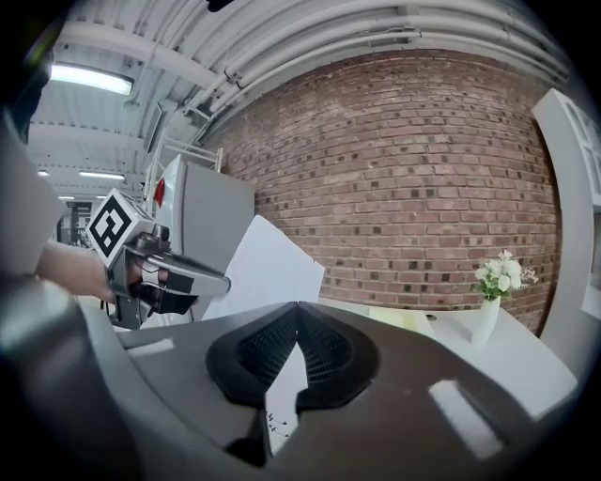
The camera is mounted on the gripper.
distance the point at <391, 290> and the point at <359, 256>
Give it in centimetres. They're about 24.3 cm apart.
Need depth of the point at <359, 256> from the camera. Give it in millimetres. That's 707 mm.
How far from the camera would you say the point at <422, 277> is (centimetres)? Roughly 55.3 cm from the viewpoint.
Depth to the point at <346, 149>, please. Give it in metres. 0.718 m.
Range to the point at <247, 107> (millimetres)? I'd estimate 1152 mm.
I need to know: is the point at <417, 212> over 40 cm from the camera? Yes.
